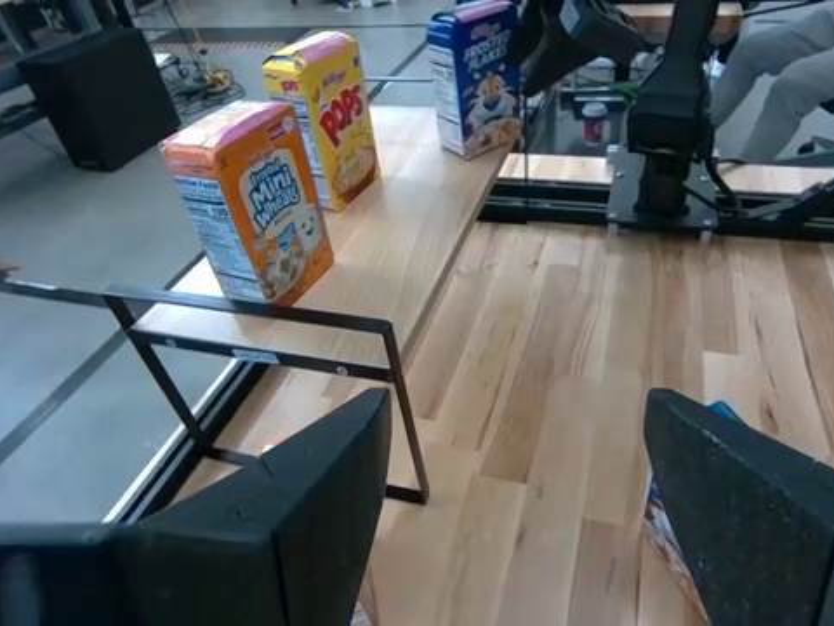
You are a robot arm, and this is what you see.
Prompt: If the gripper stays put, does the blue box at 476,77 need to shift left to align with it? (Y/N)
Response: N.

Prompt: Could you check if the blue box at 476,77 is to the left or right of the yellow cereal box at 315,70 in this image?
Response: Right.

